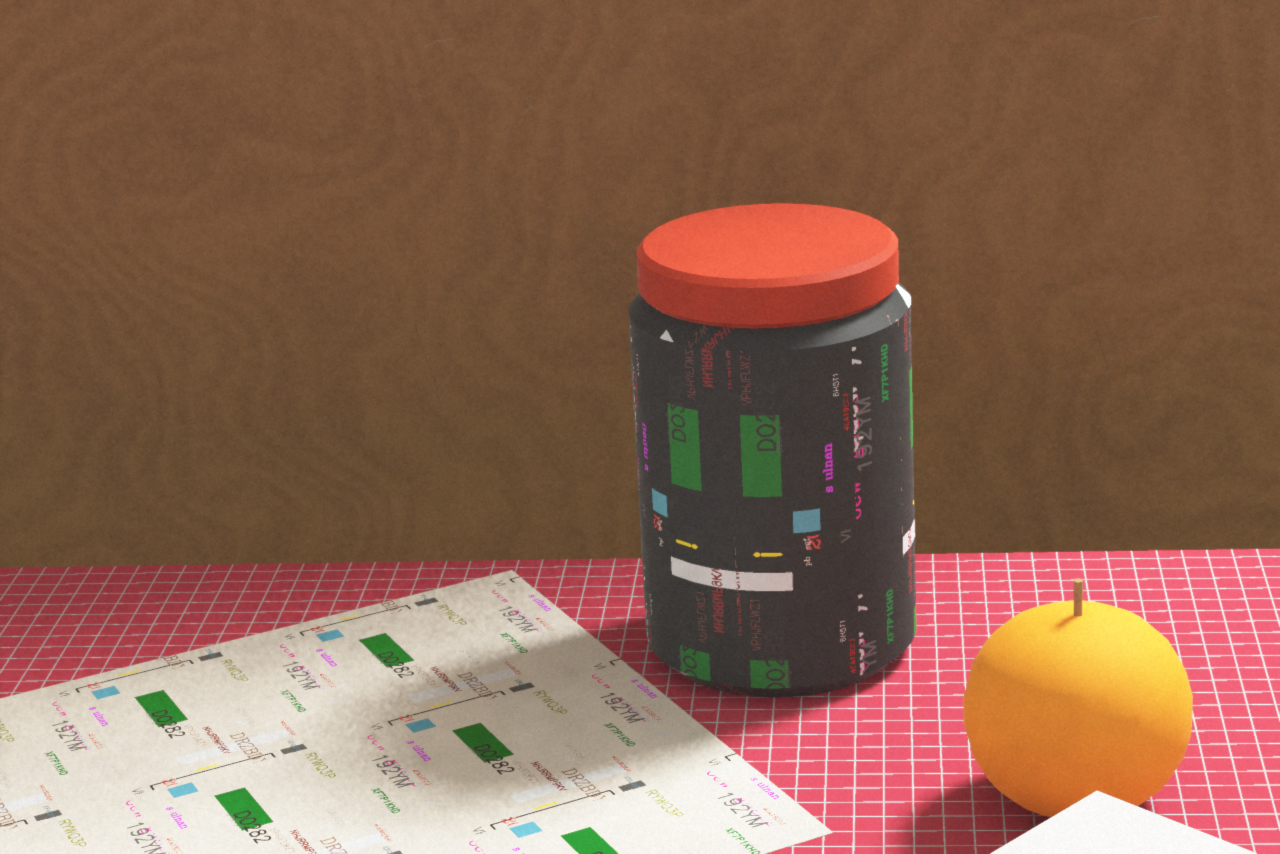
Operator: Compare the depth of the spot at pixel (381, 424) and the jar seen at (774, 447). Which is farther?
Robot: the spot at pixel (381, 424)
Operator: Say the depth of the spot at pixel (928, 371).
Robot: about 104.7 cm
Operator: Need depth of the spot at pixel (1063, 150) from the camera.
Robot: about 101.3 cm
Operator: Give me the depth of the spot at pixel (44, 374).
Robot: about 107.6 cm
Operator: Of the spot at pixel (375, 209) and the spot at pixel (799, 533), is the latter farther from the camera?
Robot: nope
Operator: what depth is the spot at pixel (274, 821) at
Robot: about 79.7 cm
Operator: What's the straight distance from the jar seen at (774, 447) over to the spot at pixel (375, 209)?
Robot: about 27.5 cm
